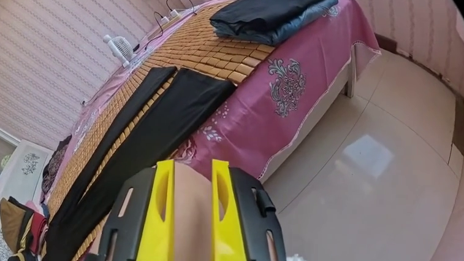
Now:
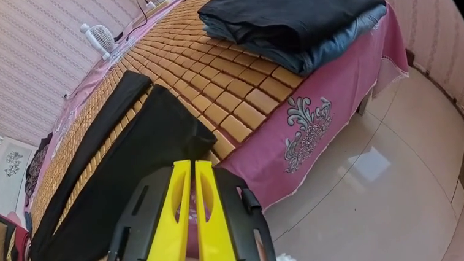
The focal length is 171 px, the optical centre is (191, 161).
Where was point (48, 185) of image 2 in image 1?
[72, 170]
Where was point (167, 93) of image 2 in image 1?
[190, 71]
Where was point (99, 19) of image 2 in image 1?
[117, 32]
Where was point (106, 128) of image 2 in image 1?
[139, 105]
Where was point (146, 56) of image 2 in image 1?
[167, 56]
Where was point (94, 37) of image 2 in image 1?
[115, 47]
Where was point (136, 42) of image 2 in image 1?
[155, 49]
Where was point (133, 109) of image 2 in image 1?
[162, 87]
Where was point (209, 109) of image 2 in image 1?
[220, 72]
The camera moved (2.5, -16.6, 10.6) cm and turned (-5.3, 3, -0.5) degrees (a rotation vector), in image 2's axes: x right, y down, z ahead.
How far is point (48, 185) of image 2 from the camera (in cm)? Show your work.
Match in image 1: (72, 170)
Lens distortion: too large to triangulate
Estimated depth: about 77.0 cm
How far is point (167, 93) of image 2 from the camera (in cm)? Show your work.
Match in image 1: (190, 71)
Lens distortion: too large to triangulate
Estimated depth: about 32.9 cm
